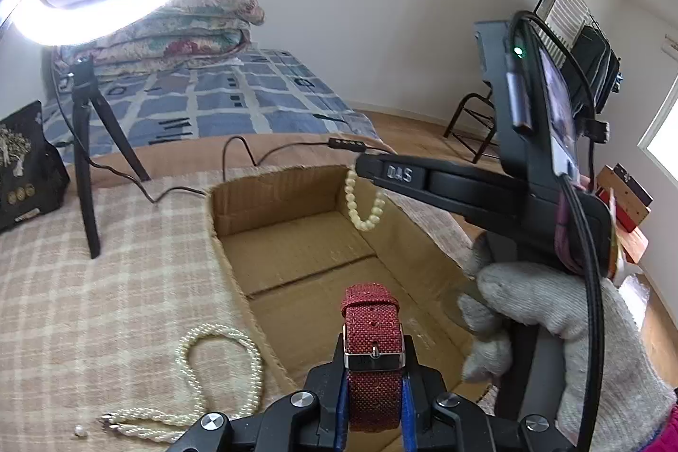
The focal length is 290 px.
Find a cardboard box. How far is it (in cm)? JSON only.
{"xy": [288, 246], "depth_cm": 28.4}
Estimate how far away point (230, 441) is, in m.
0.063
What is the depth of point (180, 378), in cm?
17.3
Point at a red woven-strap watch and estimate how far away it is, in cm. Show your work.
Location: (372, 334)
Endpoints: (344, 359), (404, 355)
Size in pixels = √((404 − 344)² + (359 − 355)²) = 60 px
Actual size ≈ 1.9 cm
Distance from the camera = focal length × actual size ÷ size in pixels = 290 × 1.9 ÷ 60 = 9.2 cm
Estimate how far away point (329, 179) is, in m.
0.311
